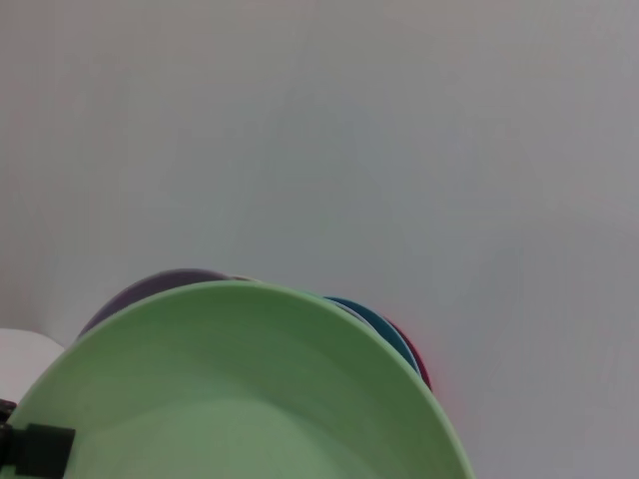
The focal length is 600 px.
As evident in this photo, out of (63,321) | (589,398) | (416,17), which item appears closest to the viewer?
(589,398)

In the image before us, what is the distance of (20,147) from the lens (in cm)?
82.9

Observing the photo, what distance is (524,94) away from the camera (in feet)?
1.746

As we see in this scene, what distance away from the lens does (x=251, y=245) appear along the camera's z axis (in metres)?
0.644

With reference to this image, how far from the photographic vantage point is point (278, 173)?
0.646 meters

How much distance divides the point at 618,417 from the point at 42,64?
78.4cm

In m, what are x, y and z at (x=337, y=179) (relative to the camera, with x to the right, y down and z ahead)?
(0.012, -0.062, 0.607)

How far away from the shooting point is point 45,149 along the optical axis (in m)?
0.812

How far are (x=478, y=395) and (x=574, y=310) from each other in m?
0.102

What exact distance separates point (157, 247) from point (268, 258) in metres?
0.159

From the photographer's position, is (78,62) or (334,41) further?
(78,62)

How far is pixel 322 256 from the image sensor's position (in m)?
0.597

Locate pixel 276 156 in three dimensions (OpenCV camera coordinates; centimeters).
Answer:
(-5.4, -9.2, 65.1)

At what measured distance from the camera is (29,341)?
2.509 feet

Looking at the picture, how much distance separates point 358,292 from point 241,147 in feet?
0.740

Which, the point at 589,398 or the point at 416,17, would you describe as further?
the point at 416,17

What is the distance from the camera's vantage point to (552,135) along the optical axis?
0.513 meters

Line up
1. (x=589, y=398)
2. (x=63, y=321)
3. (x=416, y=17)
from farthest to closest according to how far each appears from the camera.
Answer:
(x=63, y=321), (x=416, y=17), (x=589, y=398)

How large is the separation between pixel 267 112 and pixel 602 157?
1.131 ft

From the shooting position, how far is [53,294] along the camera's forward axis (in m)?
0.767

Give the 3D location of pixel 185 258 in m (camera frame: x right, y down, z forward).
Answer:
(-0.160, 0.020, 0.687)

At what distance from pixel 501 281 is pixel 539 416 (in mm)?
109
